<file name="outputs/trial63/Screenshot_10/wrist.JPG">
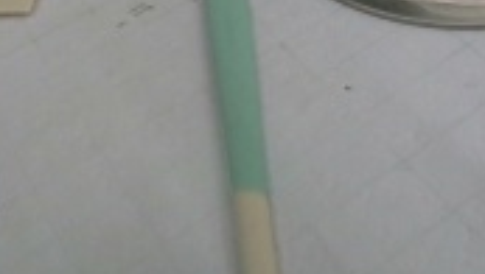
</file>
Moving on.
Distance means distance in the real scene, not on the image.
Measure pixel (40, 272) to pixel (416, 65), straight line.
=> ~13.2 cm
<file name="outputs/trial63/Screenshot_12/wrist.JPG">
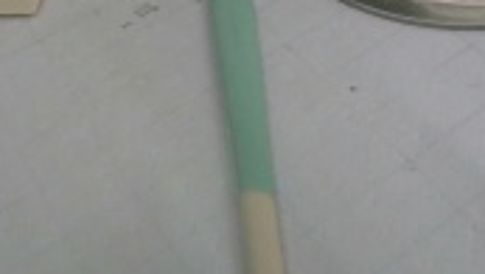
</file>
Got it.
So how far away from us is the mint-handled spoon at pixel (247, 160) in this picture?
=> ~18.3 cm
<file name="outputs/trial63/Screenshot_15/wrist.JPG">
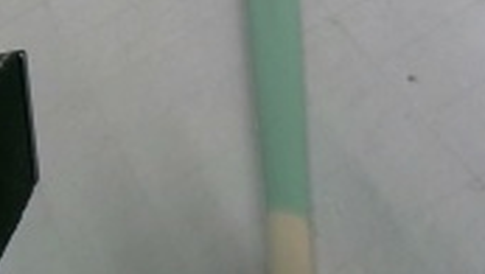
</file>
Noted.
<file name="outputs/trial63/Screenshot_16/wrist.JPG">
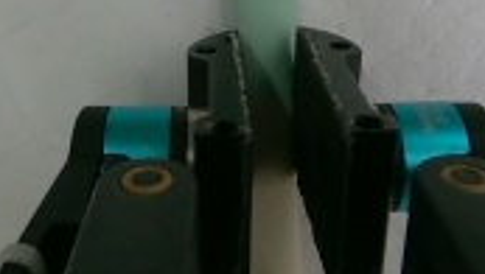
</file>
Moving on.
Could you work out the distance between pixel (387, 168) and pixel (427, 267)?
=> ~1.2 cm
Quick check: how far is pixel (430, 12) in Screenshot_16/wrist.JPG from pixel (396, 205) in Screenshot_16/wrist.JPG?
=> ~4.8 cm
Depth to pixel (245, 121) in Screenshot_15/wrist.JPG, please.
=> ~16.5 cm
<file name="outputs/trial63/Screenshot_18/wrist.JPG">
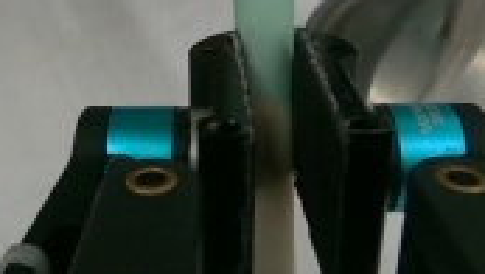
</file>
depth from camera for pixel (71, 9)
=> ~33.5 cm
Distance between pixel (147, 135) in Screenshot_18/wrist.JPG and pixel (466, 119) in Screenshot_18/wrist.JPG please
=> ~4.3 cm
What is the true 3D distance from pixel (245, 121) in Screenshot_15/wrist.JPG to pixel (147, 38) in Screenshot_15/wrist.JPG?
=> ~4.2 cm
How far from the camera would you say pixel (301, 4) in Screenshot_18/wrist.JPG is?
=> ~33.0 cm
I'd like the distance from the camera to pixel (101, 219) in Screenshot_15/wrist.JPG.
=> ~15.7 cm
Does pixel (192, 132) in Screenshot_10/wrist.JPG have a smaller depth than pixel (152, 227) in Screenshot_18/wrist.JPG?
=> no
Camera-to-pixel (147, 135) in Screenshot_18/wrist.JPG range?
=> ~8.3 cm
